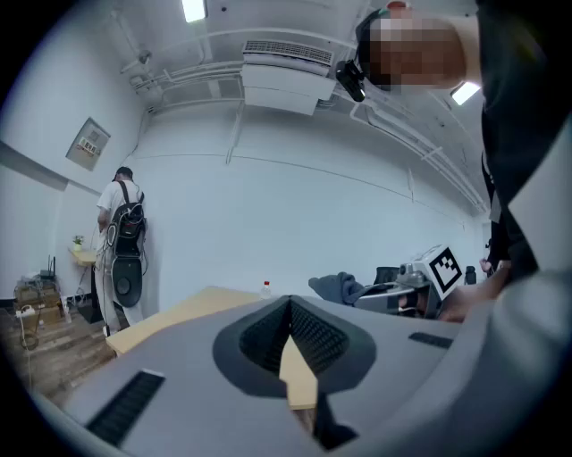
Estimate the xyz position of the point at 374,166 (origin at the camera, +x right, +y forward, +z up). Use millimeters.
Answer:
(1216, 1538, 845)

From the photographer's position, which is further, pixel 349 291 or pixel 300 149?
pixel 300 149

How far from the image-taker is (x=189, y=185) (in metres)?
1.284

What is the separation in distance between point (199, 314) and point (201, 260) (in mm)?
681

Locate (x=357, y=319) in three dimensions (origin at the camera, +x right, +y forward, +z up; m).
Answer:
(0.042, 0.065, -0.054)

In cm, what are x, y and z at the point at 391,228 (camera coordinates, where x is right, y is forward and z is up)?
(130.8, 142.0, 0.4)

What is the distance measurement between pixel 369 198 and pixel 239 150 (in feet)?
5.378

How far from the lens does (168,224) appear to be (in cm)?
118.8

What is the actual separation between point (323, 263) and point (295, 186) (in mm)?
836

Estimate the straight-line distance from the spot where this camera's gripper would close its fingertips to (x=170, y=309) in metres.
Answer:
0.869

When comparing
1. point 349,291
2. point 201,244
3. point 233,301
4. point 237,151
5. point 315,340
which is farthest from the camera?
point 237,151

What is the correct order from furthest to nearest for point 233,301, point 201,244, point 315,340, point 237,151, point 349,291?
1. point 237,151
2. point 201,244
3. point 233,301
4. point 349,291
5. point 315,340

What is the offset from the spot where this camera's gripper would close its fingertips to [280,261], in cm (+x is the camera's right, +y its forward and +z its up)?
(-5.7, 112.4, -26.2)

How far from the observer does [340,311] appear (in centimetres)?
7.7

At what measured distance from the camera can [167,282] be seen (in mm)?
1073

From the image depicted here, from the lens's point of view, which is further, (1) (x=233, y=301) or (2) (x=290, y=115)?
(2) (x=290, y=115)

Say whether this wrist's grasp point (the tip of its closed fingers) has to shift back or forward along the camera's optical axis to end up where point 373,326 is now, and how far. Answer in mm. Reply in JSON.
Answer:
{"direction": "back", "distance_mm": 55}

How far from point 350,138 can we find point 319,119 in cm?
52.4

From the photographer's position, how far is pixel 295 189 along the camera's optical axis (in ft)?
4.504

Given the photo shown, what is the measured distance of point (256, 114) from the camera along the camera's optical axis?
4.935 ft

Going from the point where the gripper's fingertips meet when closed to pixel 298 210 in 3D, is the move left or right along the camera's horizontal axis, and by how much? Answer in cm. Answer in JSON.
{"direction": "right", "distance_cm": 11.9}

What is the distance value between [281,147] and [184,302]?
1.726 m

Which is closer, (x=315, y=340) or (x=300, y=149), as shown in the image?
(x=315, y=340)

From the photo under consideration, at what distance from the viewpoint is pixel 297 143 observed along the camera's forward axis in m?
1.473

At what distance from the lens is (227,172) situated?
1342 mm

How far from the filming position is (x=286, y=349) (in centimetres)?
46.5

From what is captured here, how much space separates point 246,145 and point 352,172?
1326 millimetres
